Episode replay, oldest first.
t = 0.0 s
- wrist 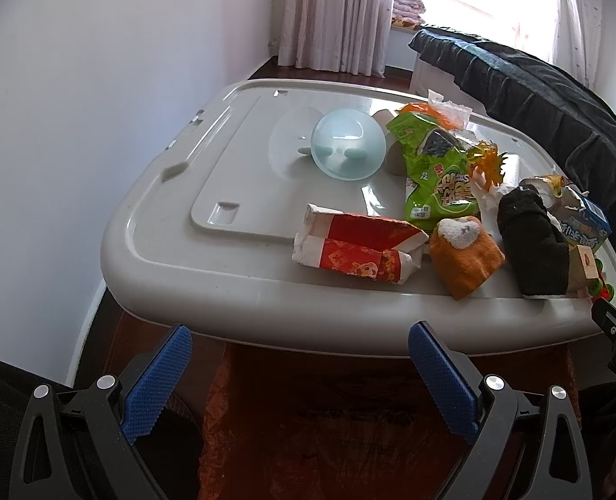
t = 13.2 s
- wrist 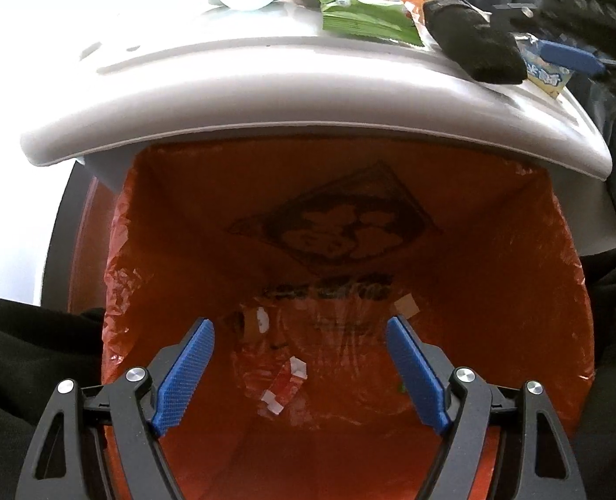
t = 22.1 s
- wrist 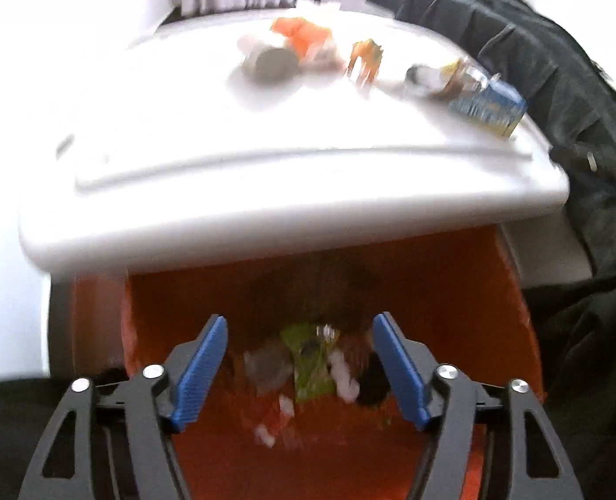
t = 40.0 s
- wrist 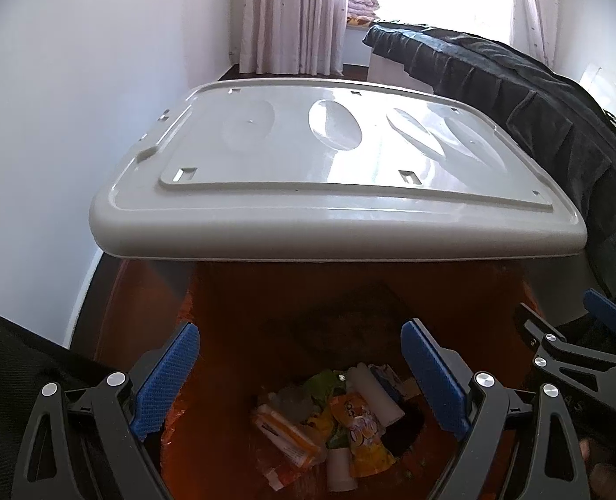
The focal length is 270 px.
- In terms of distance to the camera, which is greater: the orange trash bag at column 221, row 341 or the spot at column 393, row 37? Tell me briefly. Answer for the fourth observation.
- That's the spot at column 393, row 37.
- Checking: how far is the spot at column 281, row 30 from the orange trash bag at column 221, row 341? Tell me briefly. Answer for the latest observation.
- Straight line: 203.9 centimetres.
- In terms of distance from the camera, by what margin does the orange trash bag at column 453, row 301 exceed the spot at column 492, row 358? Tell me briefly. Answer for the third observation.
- That's about 6.3 centimetres.
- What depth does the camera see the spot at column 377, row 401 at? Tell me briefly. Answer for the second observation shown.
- 34.6 centimetres or so.
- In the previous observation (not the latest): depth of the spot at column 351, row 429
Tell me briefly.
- Roughly 37.3 centimetres.
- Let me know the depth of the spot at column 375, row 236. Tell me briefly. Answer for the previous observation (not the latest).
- It's 17.2 centimetres away.
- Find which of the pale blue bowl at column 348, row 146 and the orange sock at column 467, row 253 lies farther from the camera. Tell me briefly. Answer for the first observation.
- The pale blue bowl is farther.
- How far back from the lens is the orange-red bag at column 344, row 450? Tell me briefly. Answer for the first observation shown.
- Maybe 32.9 centimetres.
